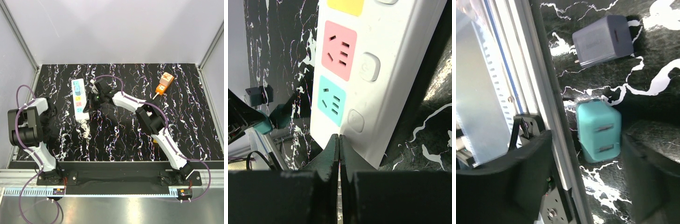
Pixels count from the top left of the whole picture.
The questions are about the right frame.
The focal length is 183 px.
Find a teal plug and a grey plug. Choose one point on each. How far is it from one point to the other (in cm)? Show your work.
Teal plug: pixel (598, 132), depth ≈ 14.4 cm
Grey plug: pixel (602, 40), depth ≈ 12.2 cm
Difference in the image plane ≈ 6.4 cm
Depth difference = 14.4 − 12.2 = 2.2 cm
Distance = √(difference in the image plane² + depth difference²) = √(6.4² + 2.2²) = 6.8 cm
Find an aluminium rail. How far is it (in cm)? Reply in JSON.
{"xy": [527, 70], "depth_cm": 23.9}
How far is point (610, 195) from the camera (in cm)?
22.2
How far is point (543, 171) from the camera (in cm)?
12.7
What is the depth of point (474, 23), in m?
0.280
